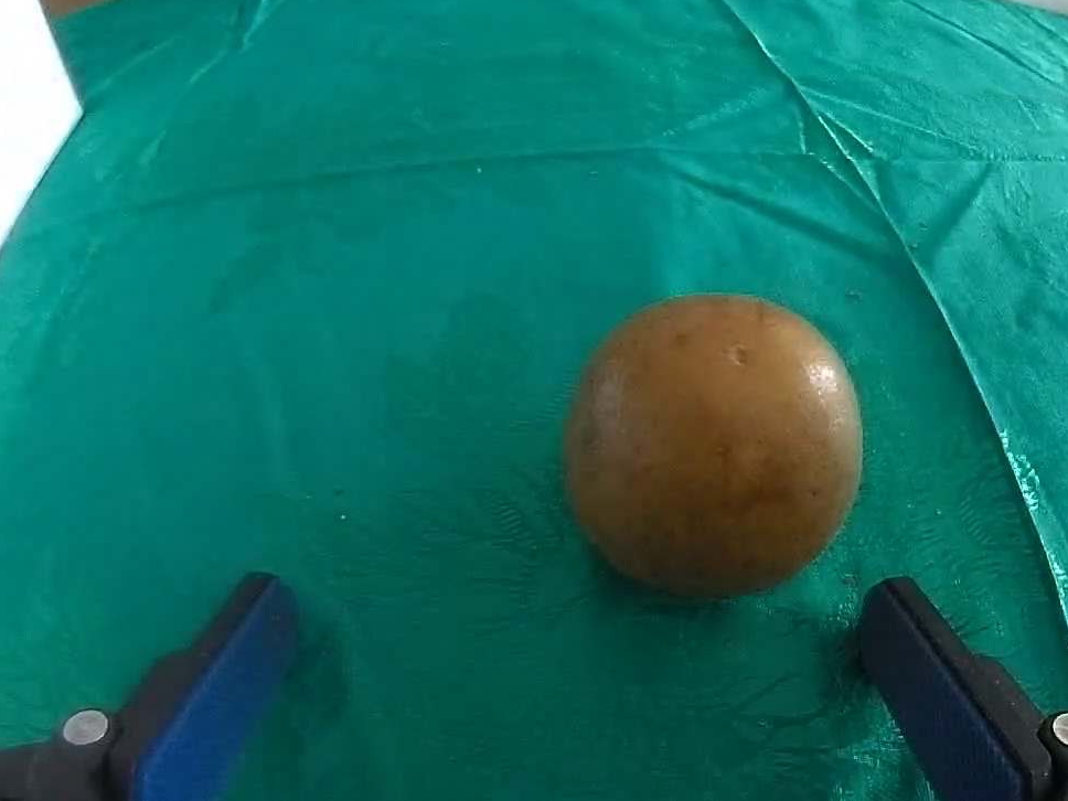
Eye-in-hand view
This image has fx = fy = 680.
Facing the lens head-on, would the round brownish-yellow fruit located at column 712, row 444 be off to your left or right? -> left
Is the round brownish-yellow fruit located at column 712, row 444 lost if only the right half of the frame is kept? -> no
